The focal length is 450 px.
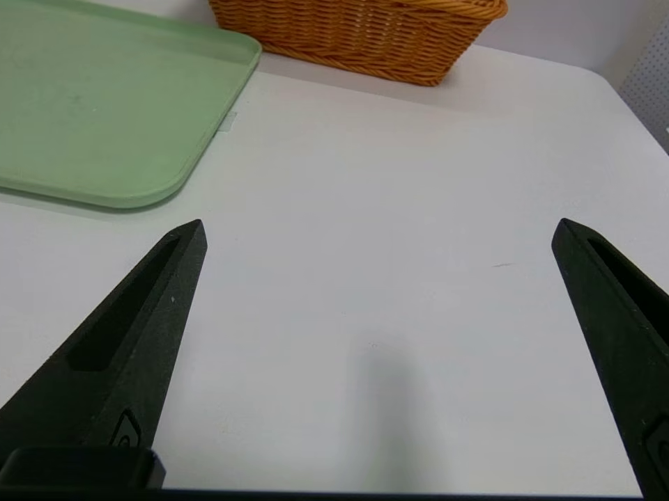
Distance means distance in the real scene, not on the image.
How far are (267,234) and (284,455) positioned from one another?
127mm

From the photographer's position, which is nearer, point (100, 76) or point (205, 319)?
point (205, 319)

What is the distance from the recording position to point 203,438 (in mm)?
173

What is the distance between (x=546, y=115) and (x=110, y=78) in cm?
39.6

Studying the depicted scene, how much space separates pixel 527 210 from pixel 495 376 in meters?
0.15

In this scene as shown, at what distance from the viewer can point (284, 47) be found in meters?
0.44

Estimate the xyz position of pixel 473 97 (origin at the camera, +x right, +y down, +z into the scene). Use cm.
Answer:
(13.8, -15.2, 44.7)

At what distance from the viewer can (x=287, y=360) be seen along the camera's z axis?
0.668 feet

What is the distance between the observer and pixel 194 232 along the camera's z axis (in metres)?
0.11

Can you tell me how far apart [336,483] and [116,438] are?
0.394ft

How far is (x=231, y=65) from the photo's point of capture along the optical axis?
406 millimetres

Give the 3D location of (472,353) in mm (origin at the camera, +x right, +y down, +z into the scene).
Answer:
(68, 51, 222)

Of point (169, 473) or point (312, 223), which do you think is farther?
point (312, 223)

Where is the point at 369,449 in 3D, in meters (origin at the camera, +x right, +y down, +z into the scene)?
(0.014, 0.080, 0.180)

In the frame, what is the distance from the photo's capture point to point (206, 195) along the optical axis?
277 mm

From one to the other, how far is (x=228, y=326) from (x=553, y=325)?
0.17 metres

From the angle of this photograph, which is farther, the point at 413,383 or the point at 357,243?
the point at 357,243

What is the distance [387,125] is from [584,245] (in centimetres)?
29.5

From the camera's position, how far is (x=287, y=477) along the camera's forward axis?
0.17m

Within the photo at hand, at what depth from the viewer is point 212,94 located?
14.30 inches

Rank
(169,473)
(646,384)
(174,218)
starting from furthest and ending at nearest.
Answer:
(174,218), (169,473), (646,384)

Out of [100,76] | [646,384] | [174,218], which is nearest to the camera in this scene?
[646,384]

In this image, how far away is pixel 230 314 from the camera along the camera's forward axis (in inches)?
8.53
